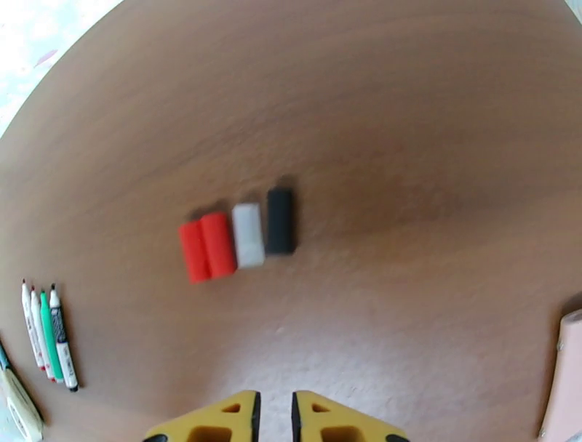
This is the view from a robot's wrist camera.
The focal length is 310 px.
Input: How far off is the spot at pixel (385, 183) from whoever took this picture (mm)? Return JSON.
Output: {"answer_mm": 166}
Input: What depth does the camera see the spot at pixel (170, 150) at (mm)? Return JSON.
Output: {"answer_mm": 212}
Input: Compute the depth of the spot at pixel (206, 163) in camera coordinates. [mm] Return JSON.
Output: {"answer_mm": 202}
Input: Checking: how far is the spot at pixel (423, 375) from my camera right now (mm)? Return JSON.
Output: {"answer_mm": 161}
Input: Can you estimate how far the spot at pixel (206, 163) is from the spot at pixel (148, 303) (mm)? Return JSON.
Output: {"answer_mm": 119}
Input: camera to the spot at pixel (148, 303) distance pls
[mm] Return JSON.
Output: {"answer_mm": 225}
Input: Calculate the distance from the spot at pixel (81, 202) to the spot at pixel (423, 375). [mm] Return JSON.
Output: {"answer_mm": 324}
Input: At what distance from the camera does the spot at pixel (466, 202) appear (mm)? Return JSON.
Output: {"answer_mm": 150}
